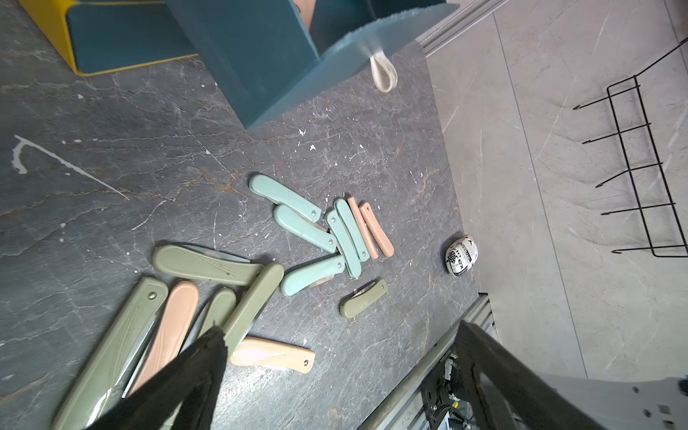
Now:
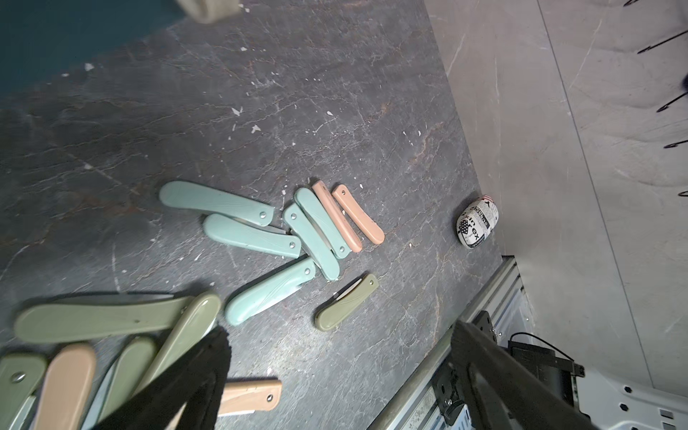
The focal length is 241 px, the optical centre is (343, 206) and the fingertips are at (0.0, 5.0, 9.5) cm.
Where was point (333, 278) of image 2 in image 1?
[355, 276]
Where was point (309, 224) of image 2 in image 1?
[343, 228]
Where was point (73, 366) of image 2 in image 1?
[187, 297]
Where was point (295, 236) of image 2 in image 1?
[333, 235]
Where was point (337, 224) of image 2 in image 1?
[362, 232]
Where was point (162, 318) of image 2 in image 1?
[243, 276]
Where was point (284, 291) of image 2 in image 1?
[323, 277]
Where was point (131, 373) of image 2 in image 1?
[219, 314]
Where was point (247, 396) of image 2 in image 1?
[290, 356]
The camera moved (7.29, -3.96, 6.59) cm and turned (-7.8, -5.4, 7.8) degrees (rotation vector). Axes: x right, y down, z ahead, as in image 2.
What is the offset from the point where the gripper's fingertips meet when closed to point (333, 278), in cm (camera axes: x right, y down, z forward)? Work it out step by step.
In image 1: (355, 276)
Lens distortion: small
Without the rotation = (355, 276) rotated by (7.8, 5.4, -7.8) degrees = (384, 238)
Shift in x = 384 - 333 = 51 px
Pixels from centre = 384 - 343 = 41 px
Depth = (focal length * move right - pixels from centre * move ahead) / shift = (241 * 7.29 - 41 * 6.59) / 51 = (1756.89 - 270.19) / 51 = 1486.7 / 51 = 29.2 cm
Right of the camera: about -1.1 cm
Down from the camera: about 8.2 cm
From the fingertips = (right, down, depth) - fingertips = (-1.1, 8.2, 29.2) - (0.0, 5.0, 9.5) = (-1.1, 3.2, 19.7) cm
Would the fingertips close on that exact spot? no
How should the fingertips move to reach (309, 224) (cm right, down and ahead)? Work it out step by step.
In image 1: (343, 228)
Lens distortion: small
Without the rotation = (343, 228) rotated by (7.8, 5.4, -7.8) degrees = (366, 193)
Shift in x = 366 - 309 = 57 px
Pixels from centre = 366 - 343 = 23 px
Depth = (focal length * move right - pixels from centre * move ahead) / shift = (241 * 7.29 - 23 * 6.59) / 57 = (1756.89 - 151.57) / 57 = 1605.32 / 57 = 28.2 cm
Right of the camera = (x - centre x) * depth / focal length = (309 - 343) * 28.2 / 241 = -4.0 cm
Down from the camera = (y - centre y) * depth / focal length = (224 - 206) * 28.2 / 241 = 2.1 cm
From the fingertips = (right, down, depth) - fingertips = (-4.0, 2.1, 28.2) - (0.0, 5.0, 9.5) = (-4.0, -2.9, 18.7) cm
Would the fingertips close on that exact spot? no
